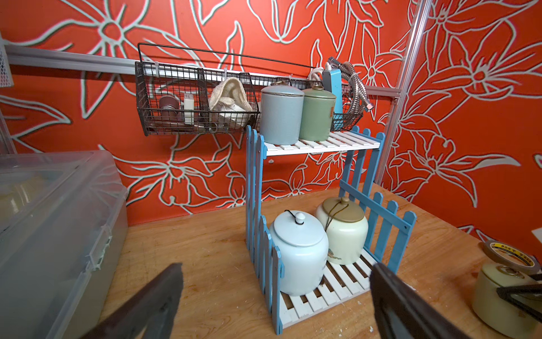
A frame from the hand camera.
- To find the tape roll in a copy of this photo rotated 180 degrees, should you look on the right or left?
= left
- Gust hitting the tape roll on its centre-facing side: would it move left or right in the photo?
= right
